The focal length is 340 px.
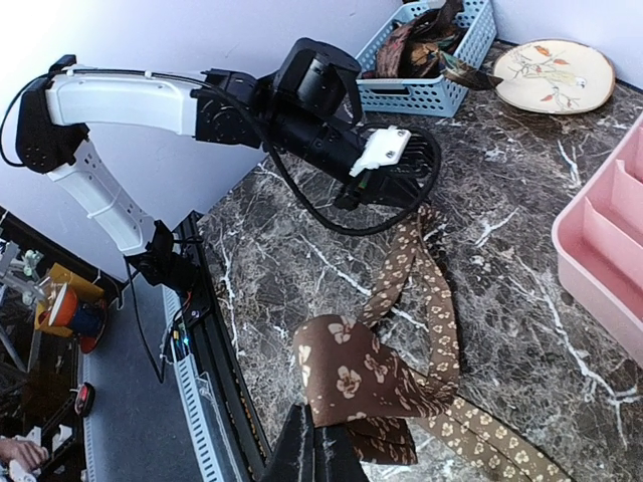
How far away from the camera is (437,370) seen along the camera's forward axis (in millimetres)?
313

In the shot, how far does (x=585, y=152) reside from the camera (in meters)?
0.328

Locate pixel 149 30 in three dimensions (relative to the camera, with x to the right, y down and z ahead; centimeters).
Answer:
(-30.4, -39.4, 51.0)

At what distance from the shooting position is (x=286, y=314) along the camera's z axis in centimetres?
46.5

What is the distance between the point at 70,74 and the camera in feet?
0.904

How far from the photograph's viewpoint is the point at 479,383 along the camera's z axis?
28.8 cm

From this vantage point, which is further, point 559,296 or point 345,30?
point 345,30

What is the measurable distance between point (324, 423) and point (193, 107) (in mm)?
310

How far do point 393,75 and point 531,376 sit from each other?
0.454 metres

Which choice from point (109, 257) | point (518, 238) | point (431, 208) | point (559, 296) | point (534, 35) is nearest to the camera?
point (559, 296)

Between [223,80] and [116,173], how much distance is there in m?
0.466

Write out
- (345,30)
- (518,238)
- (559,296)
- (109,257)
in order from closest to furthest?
(559,296) < (518,238) < (345,30) < (109,257)

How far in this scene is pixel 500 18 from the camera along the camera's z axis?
0.489 meters

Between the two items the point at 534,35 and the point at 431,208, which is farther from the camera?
the point at 534,35

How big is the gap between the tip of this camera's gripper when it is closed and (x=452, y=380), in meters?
0.262

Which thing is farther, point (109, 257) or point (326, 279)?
point (109, 257)

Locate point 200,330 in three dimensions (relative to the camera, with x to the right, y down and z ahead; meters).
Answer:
(-0.187, 0.149, 0.544)

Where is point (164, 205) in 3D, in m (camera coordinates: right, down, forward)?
(-0.342, -0.084, 0.744)

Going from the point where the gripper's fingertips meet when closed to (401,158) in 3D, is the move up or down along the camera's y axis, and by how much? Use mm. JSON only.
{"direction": "up", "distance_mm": 127}

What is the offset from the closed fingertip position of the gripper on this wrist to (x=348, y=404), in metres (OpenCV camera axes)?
(0.010, -0.007, -0.005)

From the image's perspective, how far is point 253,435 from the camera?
0.390 m

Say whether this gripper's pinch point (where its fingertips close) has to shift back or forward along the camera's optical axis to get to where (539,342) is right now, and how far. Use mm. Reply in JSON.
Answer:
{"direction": "forward", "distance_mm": 179}

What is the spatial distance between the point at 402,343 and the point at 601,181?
26.5 cm

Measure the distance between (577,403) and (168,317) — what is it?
640mm

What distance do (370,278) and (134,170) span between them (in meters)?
0.552

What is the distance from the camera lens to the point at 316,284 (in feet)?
1.520

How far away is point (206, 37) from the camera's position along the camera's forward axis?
0.566 meters
